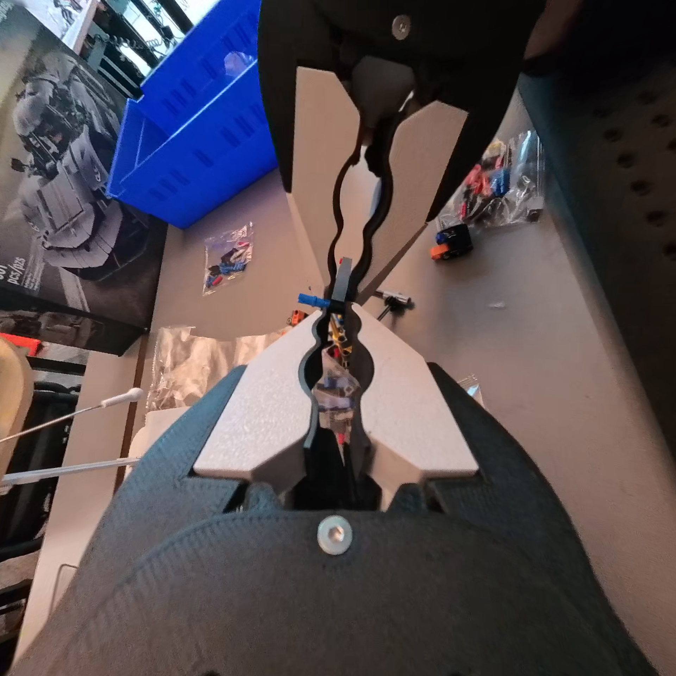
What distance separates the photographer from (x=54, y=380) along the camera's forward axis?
177.3 cm

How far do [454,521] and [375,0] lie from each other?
0.143m

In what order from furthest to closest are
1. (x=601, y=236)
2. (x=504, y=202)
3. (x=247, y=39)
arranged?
(x=247, y=39)
(x=504, y=202)
(x=601, y=236)

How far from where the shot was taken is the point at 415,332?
0.758 feet

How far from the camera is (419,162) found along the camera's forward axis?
114mm

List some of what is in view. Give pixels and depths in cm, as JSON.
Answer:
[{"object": "blue pin", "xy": [311, 298], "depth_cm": 14.1}, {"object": "black-and-orange sub-assembly", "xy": [451, 241], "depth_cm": 22.7}, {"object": "small black connector", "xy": [338, 303], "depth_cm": 14.4}, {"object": "blue bin", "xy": [190, 146], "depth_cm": 33.5}]

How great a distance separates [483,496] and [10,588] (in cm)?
218.8

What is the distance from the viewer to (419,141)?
0.111 metres

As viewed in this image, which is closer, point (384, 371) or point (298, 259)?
point (384, 371)

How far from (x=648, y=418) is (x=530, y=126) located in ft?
0.752

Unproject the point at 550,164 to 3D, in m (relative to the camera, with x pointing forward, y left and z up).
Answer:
(0.214, -0.160, 0.131)

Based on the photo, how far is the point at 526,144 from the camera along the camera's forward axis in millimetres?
226

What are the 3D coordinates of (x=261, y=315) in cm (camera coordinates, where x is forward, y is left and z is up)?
(32.2, 8.6, 2.5)

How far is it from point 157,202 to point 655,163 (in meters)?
0.507

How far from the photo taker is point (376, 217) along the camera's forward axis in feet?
0.441

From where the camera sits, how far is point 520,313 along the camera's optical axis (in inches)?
7.84

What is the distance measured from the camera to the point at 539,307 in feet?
0.638

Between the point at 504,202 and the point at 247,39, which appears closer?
the point at 504,202
